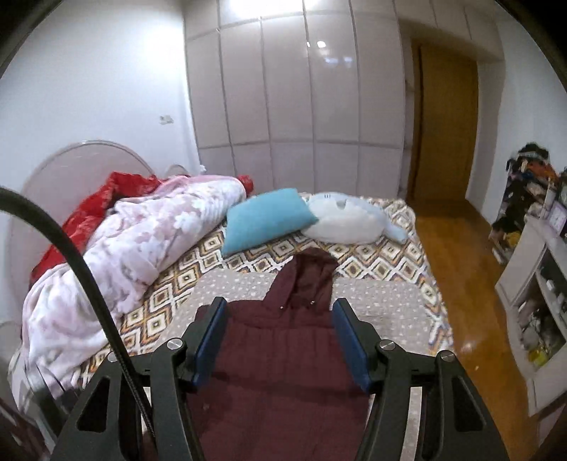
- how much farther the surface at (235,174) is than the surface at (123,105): 122 cm
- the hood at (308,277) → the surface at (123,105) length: 174 cm
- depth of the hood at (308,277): 72 cm
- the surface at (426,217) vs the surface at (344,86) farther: The surface at (426,217)
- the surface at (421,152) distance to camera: 210 cm
